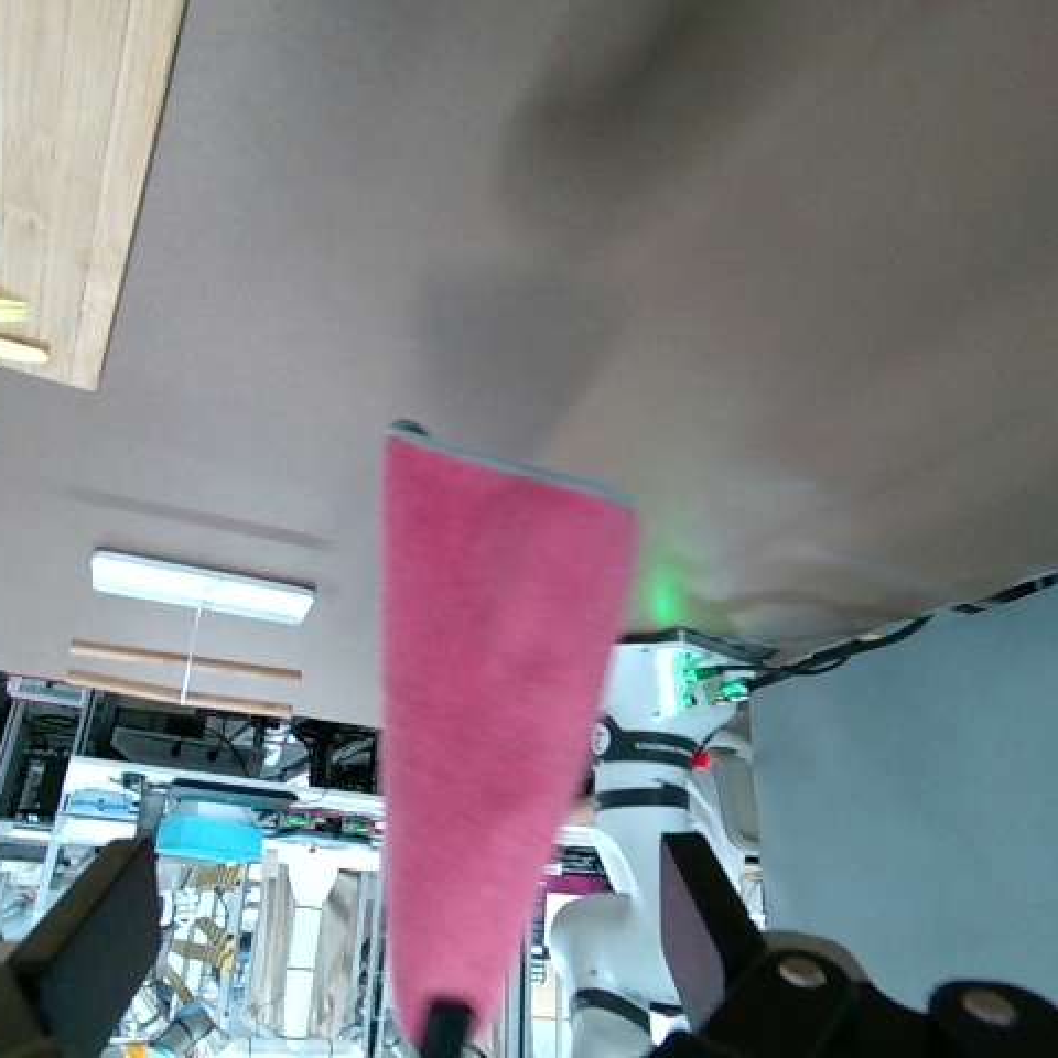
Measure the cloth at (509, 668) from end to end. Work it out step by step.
Actual size ≈ 19.3 cm
Edge pixels: (509, 472), (509, 975)
Apparent size = 975 − 472 = 503 px
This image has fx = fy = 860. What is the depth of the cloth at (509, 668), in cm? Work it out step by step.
Distance from the camera = focal length × actual size / apparent size = 860 × 19.3 / 503 = 33.0 cm
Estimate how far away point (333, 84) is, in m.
0.382
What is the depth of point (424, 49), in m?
0.365
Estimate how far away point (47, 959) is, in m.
0.113
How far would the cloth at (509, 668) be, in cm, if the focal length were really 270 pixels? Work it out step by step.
Distance from the camera = focal length × actual size / apparent size = 270 × 19.3 / 503 = 10.4 cm
